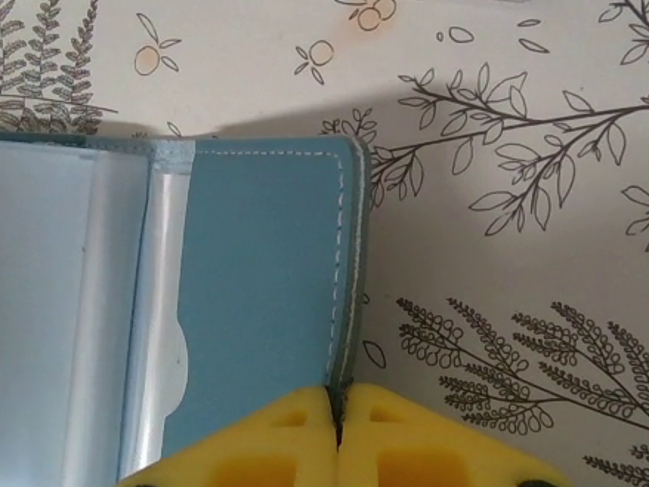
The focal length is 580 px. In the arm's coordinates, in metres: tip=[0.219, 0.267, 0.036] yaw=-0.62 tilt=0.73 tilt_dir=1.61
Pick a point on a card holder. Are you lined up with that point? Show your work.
Card holder: at (139, 292)
Spot straight below the gripper: (393, 388)
Gap right in the image: about -0.060 m
Gap up in the image: about 0.019 m
Image right, in the arm's axes = (cos(yaw), sin(yaw)) = (cos(-0.62), sin(-0.62)) = (0.814, -0.581)
Image up, in the arm's axes = (-sin(yaw), cos(yaw)) = (0.581, 0.814)
Move = gap right * image right + gap up * image up = -0.060 * (0.814, -0.581) + 0.019 * (0.581, 0.814) = (-0.038, 0.050) m
Goal = tip + move = (0.219, 0.267) + (-0.038, 0.050) = (0.181, 0.317) m
Length of the move = sqrt((-0.038)^2 + 0.050^2) = 0.063 m
Lined up (within 0.02 m)? 0.063 >= 0.02, so no
